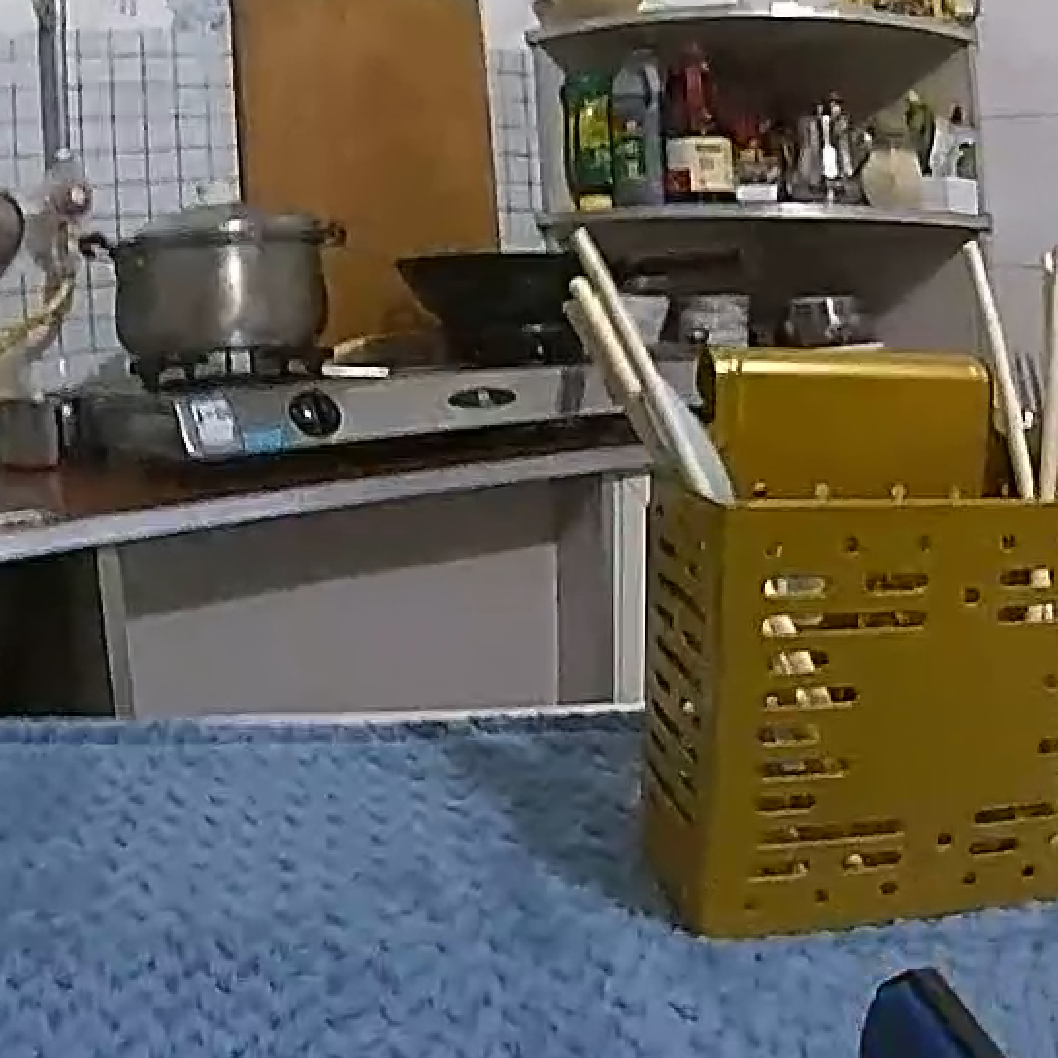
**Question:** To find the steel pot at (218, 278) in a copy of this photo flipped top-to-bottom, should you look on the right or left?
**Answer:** left

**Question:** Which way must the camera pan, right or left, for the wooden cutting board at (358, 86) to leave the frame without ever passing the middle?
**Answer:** right

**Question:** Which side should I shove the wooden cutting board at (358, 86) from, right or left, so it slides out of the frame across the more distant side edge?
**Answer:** left

